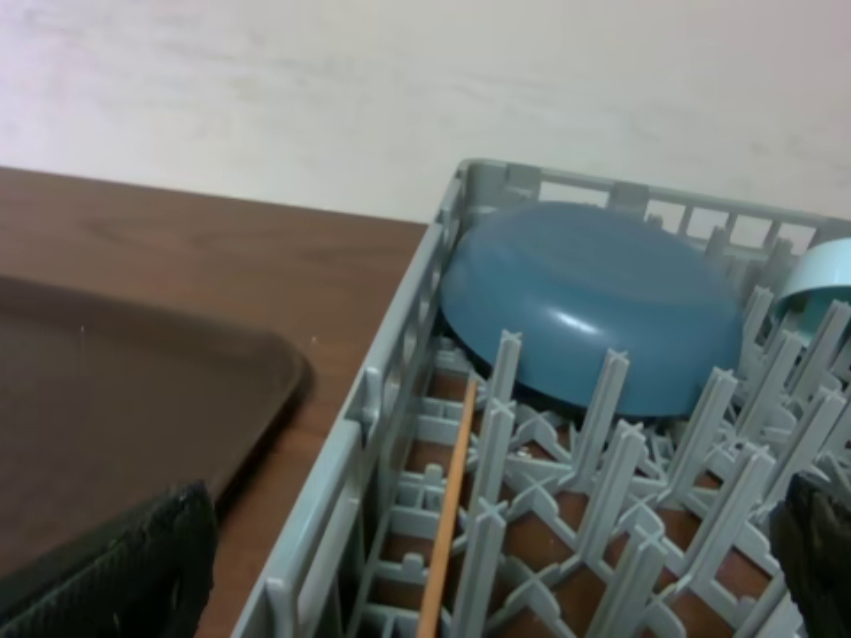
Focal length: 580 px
The camera is separated from the chopstick by 25.7 cm.
The left/right displacement of the bowl seen at x=571, y=275 relative to the tool tip is 4.7 cm right.
The lateral correction needed for the chopstick is to the left.
